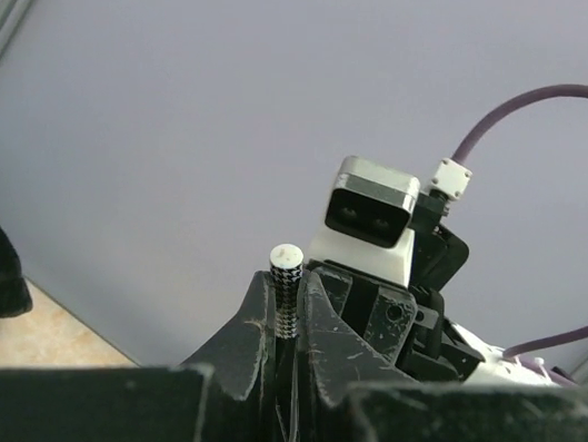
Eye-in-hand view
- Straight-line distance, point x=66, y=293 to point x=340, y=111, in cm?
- 55.0 centimeters
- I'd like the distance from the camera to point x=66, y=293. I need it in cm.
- 81.3 centimeters
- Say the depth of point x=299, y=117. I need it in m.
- 0.712 meters
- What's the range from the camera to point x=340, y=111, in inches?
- 27.7 inches
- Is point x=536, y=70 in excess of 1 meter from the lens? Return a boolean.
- false
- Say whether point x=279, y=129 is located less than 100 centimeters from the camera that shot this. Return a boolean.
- true
